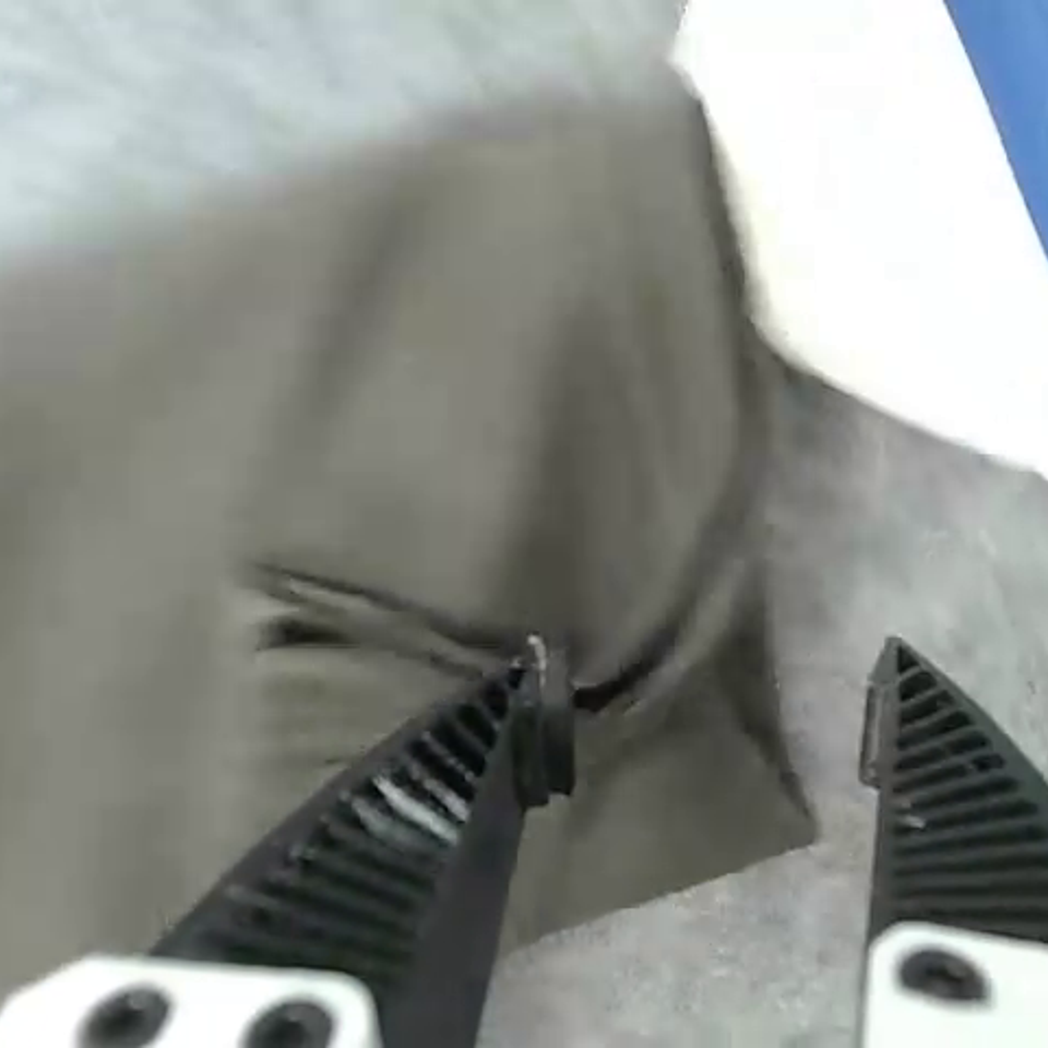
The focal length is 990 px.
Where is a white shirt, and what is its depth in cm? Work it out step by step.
Pixel: (880, 243)
Opposite edges: (769, 337), (1027, 213)
Apparent size = √((1027 - 769)² + (337 - 213)²) = 286 px
Actual size ≈ 4.8 cm
Distance = focal length · actual size / apparent size = 990 · 4.8 / 286 = 16.6 cm
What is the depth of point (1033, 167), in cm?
16.6
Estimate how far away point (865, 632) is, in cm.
19.3
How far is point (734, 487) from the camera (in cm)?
18.8
